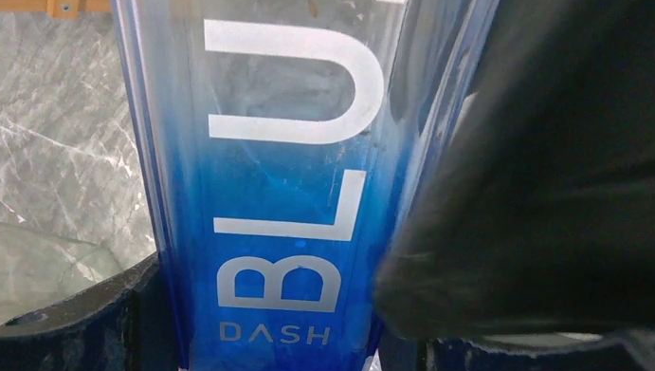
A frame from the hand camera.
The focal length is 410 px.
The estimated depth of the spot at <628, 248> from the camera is 5 cm.
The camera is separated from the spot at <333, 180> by 9 cm.
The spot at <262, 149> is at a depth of 8 cm.
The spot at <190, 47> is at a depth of 7 cm.
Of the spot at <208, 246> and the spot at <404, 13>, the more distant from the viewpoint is the spot at <208, 246>.
